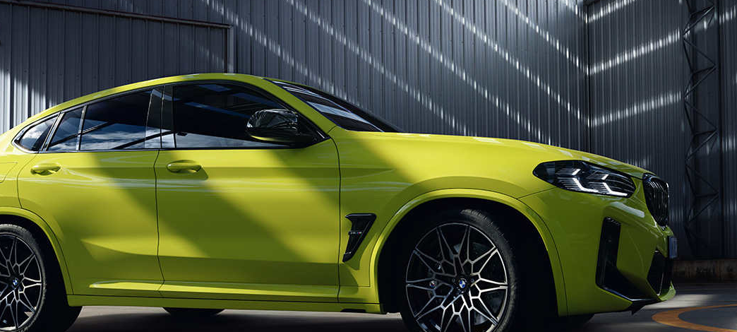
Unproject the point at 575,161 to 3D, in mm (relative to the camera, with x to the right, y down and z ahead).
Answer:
(975, -22, 3580)

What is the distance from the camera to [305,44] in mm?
16483

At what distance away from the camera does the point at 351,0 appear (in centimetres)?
1700

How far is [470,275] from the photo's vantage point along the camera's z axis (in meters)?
3.57

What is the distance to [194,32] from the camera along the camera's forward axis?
15510 millimetres

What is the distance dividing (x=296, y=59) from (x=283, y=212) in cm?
1271

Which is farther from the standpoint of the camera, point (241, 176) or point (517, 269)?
point (241, 176)

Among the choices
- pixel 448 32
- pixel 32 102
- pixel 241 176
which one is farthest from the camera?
pixel 448 32

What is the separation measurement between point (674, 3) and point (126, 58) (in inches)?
460

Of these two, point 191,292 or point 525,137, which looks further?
point 525,137

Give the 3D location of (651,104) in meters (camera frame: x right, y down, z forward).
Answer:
(6.57, -1.44, 17.57)

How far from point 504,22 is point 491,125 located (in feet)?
8.38

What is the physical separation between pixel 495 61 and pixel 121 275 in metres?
14.7

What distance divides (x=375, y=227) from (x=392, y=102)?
44.0 ft

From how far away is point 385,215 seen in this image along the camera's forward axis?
373cm

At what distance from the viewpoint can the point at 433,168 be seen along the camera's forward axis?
12.0 ft

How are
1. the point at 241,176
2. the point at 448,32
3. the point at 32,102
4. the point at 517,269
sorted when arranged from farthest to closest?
1. the point at 448,32
2. the point at 32,102
3. the point at 241,176
4. the point at 517,269

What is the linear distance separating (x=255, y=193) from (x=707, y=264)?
1411 centimetres

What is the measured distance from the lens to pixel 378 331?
4.92 meters

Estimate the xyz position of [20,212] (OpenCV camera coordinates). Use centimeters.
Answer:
(-206, 27, 474)

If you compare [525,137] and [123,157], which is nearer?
[123,157]

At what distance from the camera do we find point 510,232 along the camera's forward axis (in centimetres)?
350

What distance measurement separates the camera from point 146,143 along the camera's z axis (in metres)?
4.51
